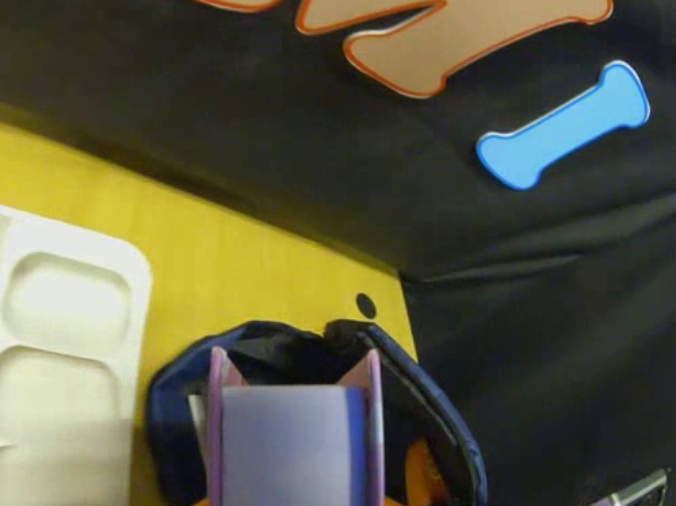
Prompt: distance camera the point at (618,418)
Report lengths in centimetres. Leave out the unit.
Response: 83.8

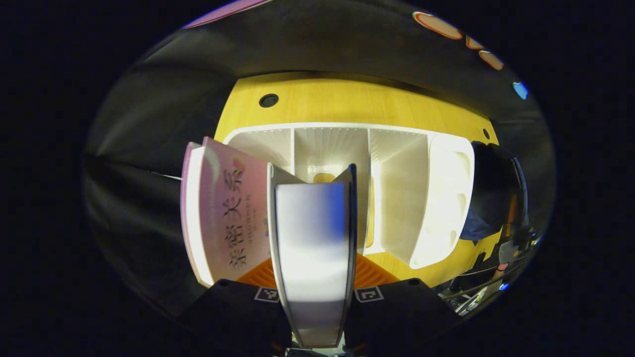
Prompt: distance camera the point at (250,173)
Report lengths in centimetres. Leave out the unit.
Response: 16.0

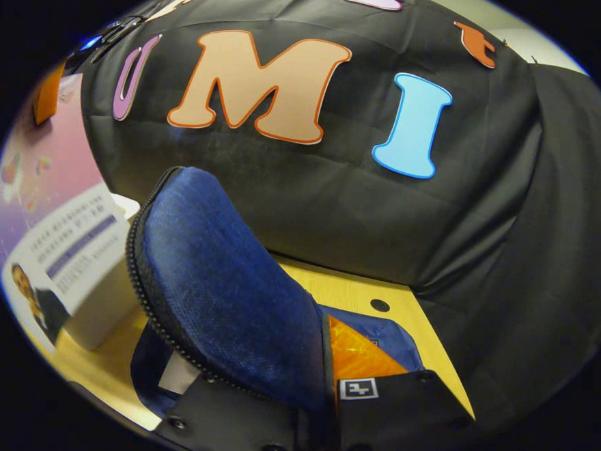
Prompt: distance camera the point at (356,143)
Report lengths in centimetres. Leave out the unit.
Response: 43.8

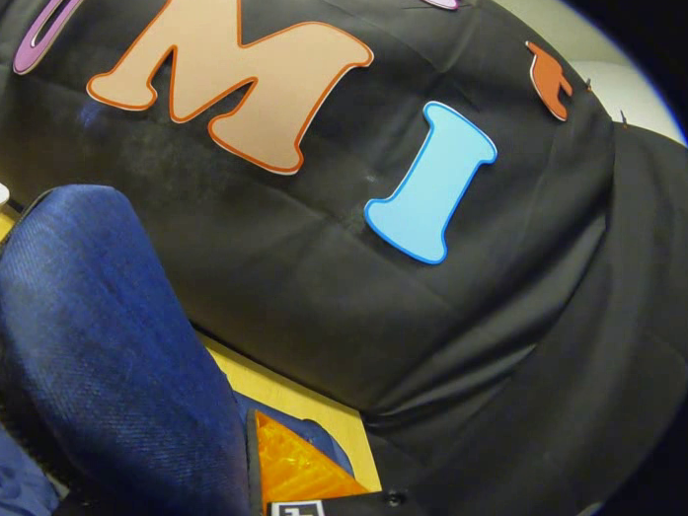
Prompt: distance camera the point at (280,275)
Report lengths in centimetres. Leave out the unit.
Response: 49.7

